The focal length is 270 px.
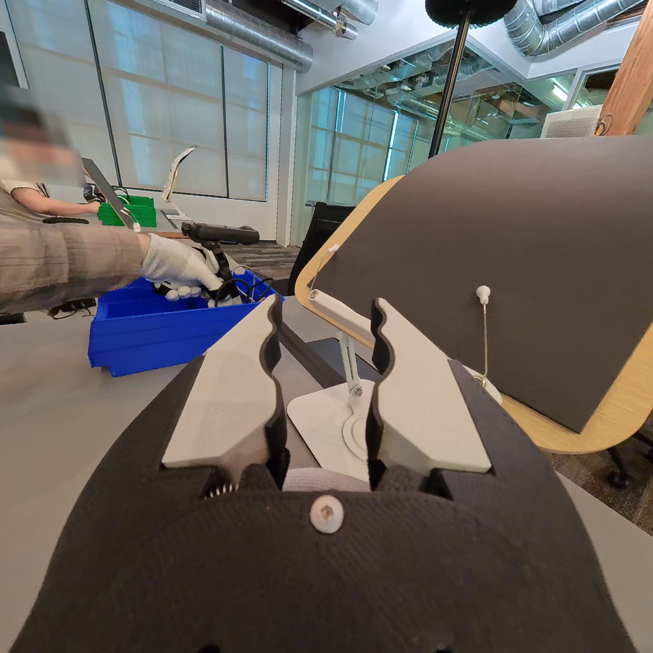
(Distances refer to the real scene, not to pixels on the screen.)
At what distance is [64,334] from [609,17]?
13.506 ft

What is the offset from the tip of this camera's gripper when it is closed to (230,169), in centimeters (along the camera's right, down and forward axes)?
(-163.6, -266.3, 451.2)

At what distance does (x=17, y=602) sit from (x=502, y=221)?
50.1 cm

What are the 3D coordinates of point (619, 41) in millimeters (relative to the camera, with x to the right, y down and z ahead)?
(2609, -2536, 2440)

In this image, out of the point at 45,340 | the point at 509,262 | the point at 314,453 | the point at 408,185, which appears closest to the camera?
the point at 509,262

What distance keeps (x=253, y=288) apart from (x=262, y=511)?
601mm

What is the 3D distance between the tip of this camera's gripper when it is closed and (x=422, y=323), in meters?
0.131

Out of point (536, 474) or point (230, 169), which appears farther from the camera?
point (230, 169)

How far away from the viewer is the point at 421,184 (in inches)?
14.23

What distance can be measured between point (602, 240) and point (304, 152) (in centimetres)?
560.2

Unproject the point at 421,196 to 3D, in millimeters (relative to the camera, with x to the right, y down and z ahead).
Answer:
(120, -165, 346)

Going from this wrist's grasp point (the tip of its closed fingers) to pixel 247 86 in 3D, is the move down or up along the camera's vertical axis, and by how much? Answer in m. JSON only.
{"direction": "up", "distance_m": 3.776}

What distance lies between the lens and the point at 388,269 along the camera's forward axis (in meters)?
0.304

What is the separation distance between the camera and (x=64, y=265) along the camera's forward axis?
333 millimetres

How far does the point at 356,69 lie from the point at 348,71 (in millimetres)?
167

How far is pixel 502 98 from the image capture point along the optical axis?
3866mm

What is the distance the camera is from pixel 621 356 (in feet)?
0.573

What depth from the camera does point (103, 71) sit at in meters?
3.484

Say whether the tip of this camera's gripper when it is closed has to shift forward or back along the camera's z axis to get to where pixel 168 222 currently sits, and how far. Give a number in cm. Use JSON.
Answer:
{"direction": "forward", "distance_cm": 179.7}

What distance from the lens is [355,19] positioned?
3.201 meters

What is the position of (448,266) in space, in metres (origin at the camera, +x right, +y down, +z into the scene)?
(0.120, -0.059, 0.270)

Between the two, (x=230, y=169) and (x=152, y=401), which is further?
(x=230, y=169)

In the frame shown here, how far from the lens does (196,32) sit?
377.7 cm

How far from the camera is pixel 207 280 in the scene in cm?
47.4

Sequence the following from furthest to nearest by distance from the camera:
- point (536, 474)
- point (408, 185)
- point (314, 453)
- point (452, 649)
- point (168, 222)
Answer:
1. point (168, 222)
2. point (408, 185)
3. point (314, 453)
4. point (536, 474)
5. point (452, 649)

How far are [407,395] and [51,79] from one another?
5499 millimetres
